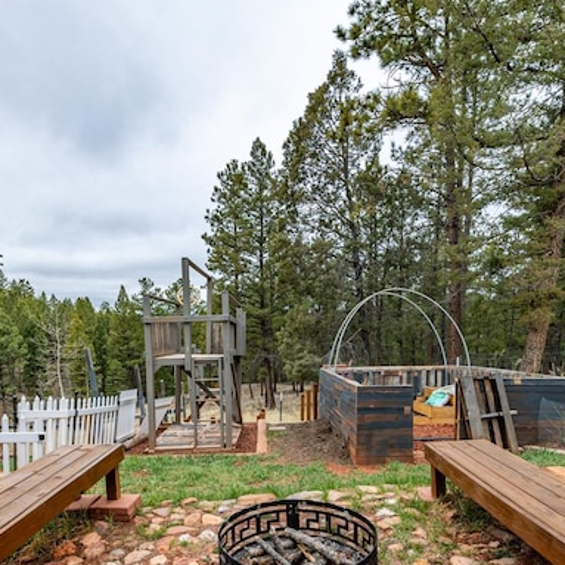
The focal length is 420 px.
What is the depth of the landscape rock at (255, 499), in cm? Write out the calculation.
Endpoints: (237, 503), (274, 495)
Physical span ≈ 28.0 cm
Apparent span = √((274 − 237)² + (503 − 495)²) = 38 px
Distance = focal length × physical span ÷ apparent span = 420 × 28.0 ÷ 38 = 309.5 cm
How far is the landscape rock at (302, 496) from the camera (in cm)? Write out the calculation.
Endpoints: (286, 496), (323, 498)
Physical span ≈ 27.0 cm
Apparent span = √((323 − 286)² + (498 − 496)²) = 37 px
Distance = focal length × physical span ÷ apparent span = 420 × 27.0 ÷ 37 = 306.5 cm
